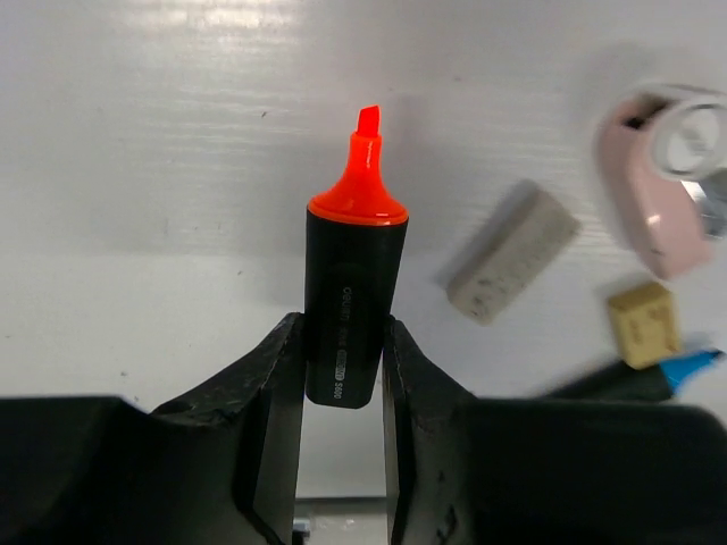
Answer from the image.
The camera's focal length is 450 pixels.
How far does the camera sit from the grey block near x=514, y=251?

Approximately 0.165 metres.

What is the true 3D distance from the point at x=439, y=135 to the grey block near x=514, y=251?

0.050 metres or so.

what is distance between the orange-capped marker near x=354, y=273 and the tan block near x=643, y=324

Close to 0.134 metres.

Say the depth of the orange-capped marker near x=354, y=273.

0.122 metres.

Could you estimate how far the tan block near x=643, y=324 is from the camera?

I'd estimate 0.182 metres.

Looking at this photo, what's the depth of the point at x=319, y=488?

Around 0.243 metres.

